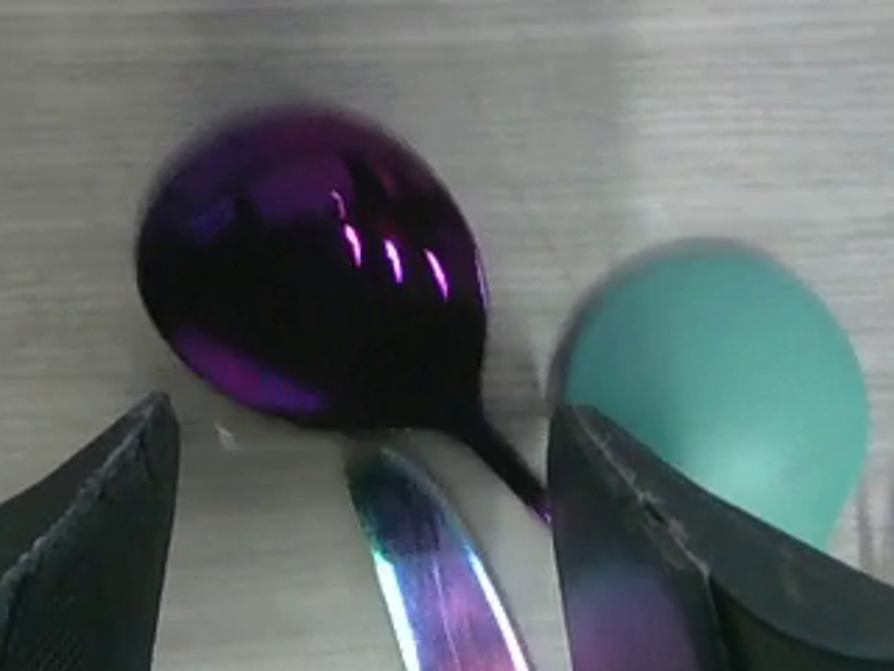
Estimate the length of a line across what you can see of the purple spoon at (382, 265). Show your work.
Physical size ≈ 3.9 cm
Edge pixels: (322, 429), (421, 161)
Size in pixels = sqrt((421 - 322)^2 + (429 - 161)^2) = 286 px
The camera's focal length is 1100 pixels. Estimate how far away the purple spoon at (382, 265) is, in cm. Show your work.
Depth = focal length * physical size / size in pixels = 1100 * 3.9 / 286 = 15.0 cm
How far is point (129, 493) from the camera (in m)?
0.12
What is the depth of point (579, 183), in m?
0.15
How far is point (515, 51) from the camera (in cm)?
14.8
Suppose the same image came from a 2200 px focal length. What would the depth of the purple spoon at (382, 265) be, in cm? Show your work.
Depth = focal length * physical size / size in pixels = 2200 * 3.9 / 286 = 30.0 cm
